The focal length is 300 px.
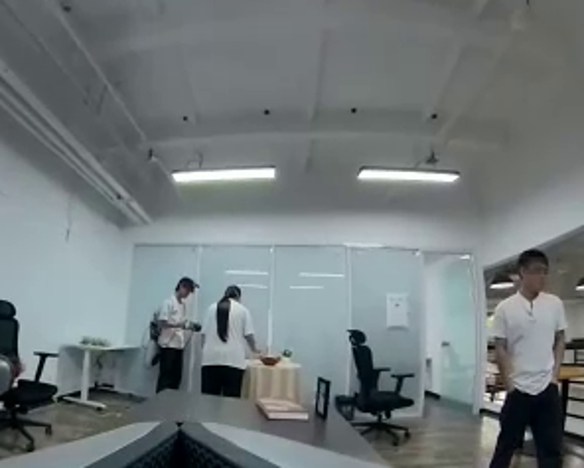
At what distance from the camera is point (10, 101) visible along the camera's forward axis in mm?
1515

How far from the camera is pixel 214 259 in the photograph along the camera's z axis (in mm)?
4191

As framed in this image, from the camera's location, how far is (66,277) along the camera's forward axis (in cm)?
269.2

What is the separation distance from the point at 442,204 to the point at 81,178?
17.175ft

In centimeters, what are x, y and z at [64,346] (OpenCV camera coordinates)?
(-249.0, 126.6, 251.3)

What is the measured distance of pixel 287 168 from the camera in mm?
4751

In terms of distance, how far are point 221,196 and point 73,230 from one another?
228.3cm

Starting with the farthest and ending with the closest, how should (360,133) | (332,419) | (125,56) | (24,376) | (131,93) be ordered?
1. (360,133)
2. (131,93)
3. (125,56)
4. (24,376)
5. (332,419)

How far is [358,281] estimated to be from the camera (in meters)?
4.25

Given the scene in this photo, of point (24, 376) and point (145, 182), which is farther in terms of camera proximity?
point (145, 182)

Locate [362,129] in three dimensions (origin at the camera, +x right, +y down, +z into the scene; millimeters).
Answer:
(883, -1259, 3766)

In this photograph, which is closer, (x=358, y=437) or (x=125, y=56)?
(x=358, y=437)

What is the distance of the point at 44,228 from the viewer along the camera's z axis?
2370 millimetres

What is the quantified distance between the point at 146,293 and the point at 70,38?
3392 millimetres

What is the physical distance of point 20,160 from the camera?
6.748 ft

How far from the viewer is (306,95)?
349.7 cm

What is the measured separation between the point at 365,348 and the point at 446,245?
2.42 m

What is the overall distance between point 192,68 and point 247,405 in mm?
3156

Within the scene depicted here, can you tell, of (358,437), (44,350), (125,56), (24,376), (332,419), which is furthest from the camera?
(125,56)

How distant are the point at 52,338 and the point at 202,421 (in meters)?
2.71

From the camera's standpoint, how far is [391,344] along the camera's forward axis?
3994mm

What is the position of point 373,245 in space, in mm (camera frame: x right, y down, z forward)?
(1167, 156, 4450)

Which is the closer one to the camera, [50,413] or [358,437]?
[358,437]
